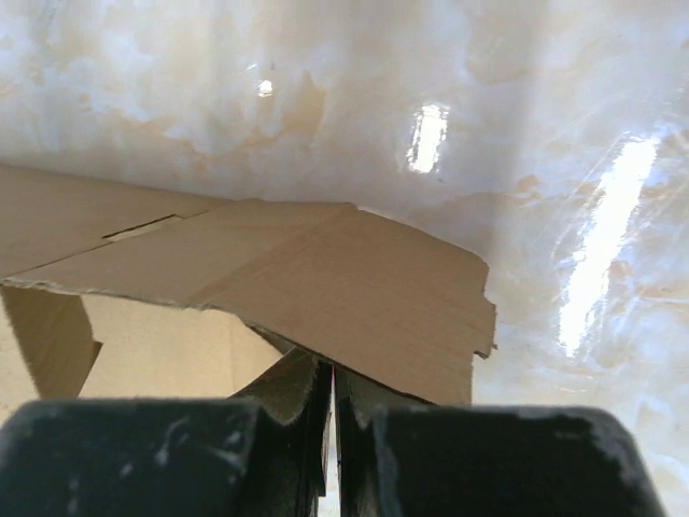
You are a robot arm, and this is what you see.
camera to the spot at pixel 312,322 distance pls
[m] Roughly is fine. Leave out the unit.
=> 0.10
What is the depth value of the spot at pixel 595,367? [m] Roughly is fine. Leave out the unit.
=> 0.14
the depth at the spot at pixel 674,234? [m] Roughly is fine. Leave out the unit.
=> 0.12
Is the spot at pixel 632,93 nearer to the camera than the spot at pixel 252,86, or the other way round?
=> spot at pixel 632,93
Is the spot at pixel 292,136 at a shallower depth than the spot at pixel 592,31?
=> nope
